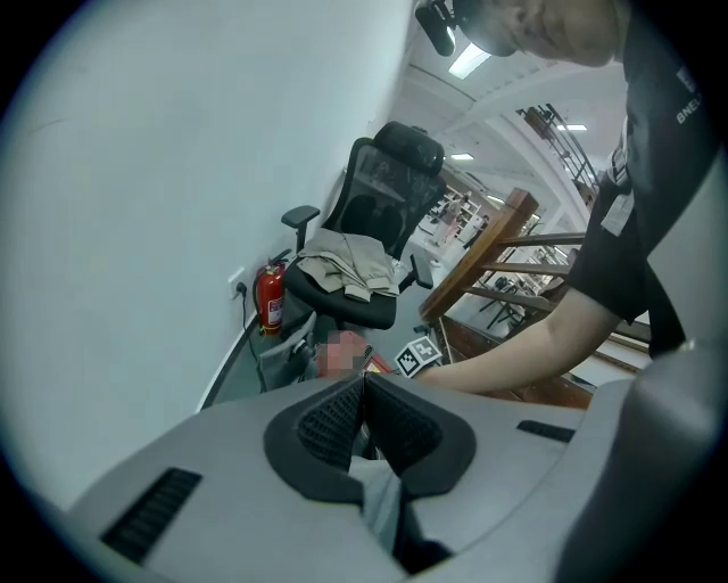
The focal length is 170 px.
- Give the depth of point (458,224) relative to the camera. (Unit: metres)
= 3.791
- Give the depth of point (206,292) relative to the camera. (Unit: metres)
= 0.405
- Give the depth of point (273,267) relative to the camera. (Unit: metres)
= 0.656
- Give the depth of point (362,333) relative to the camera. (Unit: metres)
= 1.232
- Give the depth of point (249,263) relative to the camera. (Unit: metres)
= 0.618
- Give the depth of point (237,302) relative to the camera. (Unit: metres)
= 0.615
